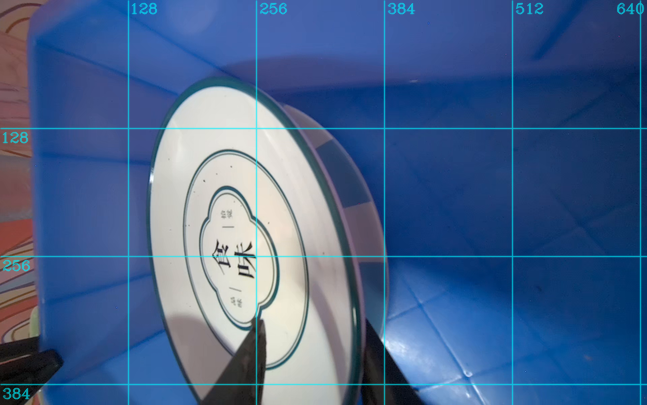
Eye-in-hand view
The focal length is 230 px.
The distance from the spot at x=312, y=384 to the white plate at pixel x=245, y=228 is 0.081 meters.
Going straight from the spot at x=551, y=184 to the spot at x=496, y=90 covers 0.043 meters.
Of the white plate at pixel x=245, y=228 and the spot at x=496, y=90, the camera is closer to the spot at x=496, y=90.
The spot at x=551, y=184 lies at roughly 0.093 meters from the camera.
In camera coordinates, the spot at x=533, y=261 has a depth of 0.097 meters.
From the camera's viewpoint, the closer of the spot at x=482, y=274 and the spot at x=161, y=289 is the spot at x=482, y=274.
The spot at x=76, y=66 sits 0.146 meters from the camera.
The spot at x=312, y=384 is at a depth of 0.106 meters.
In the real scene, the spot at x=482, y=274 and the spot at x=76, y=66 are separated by 0.261 meters, point to point.
